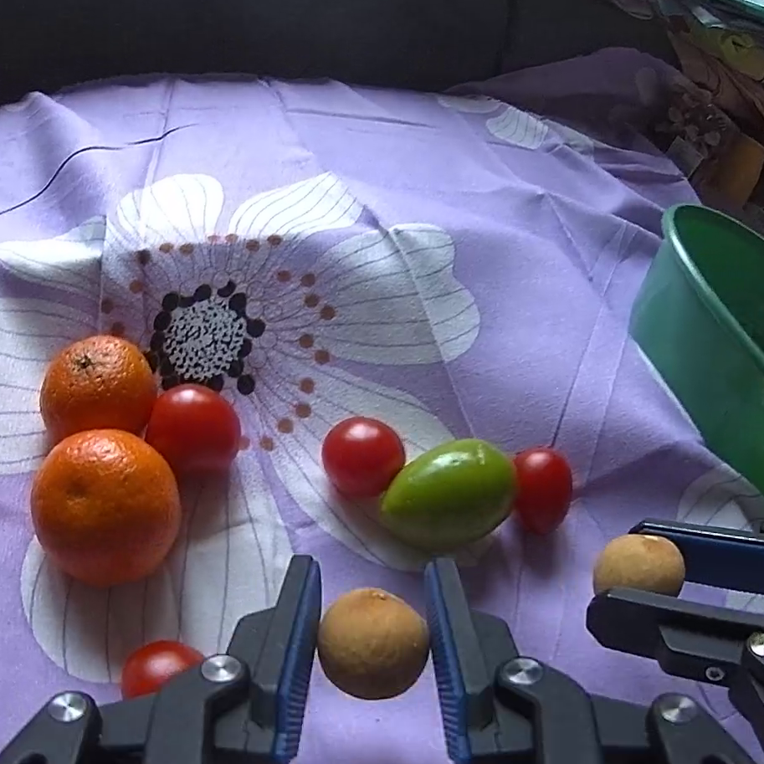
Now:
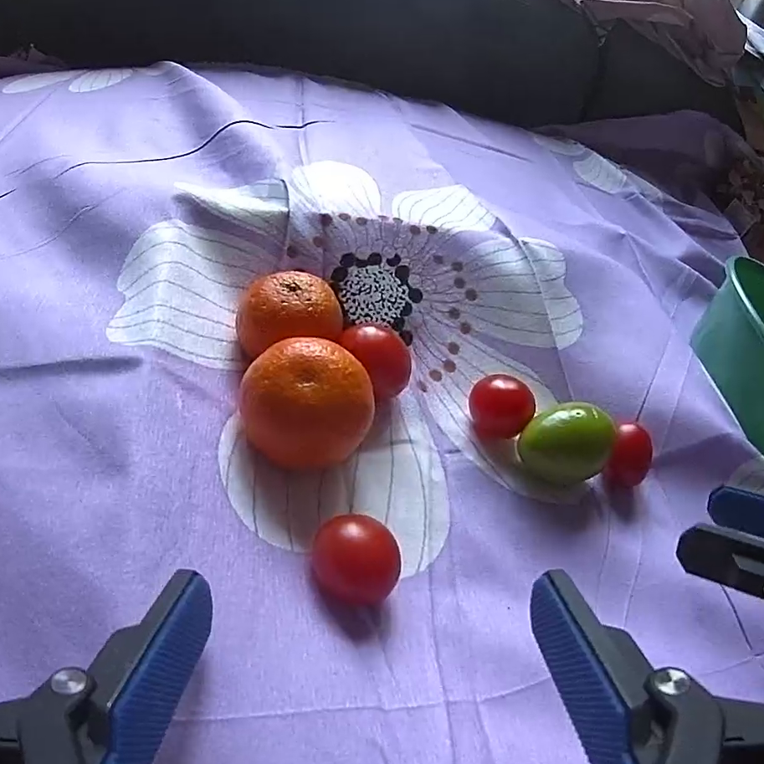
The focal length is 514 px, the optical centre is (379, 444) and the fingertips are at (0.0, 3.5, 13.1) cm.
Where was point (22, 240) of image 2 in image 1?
out of view
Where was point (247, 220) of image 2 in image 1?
[57, 278]
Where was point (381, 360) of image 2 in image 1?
[197, 432]
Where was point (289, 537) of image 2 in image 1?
[107, 665]
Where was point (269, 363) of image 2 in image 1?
[42, 477]
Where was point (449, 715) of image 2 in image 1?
out of view
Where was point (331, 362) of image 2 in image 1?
[103, 467]
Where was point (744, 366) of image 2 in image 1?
[694, 347]
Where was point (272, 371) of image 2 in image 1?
[44, 488]
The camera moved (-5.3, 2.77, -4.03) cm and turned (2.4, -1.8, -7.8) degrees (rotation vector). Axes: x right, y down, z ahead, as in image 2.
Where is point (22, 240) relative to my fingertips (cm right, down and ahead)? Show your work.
Match in image 1: out of view, so can't triangulate
Depth by eye ≈ 19.8 cm
Right of the camera ≈ -18.0 cm
Down from the camera ≈ -10.3 cm
Offset = (right, down, depth) - fingertips = (-18.0, -10.3, 19.8) - (0.0, 3.5, 13.1) = (-18.0, -13.8, 6.7) cm
Would the fingertips close on that exact spot? no
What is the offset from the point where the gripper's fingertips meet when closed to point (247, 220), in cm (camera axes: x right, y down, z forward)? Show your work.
Match in image 1: (57, 278)
Lens distortion: too large to triangulate
Depth by eye ≈ 21.5 cm
Right of the camera ≈ -6.1 cm
Down from the camera ≈ -10.3 cm
Offset = (right, down, depth) - fingertips = (-6.1, -10.3, 21.5) - (0.0, 3.5, 13.1) = (-6.1, -13.8, 8.4) cm
Would the fingertips close on that exact spot? no
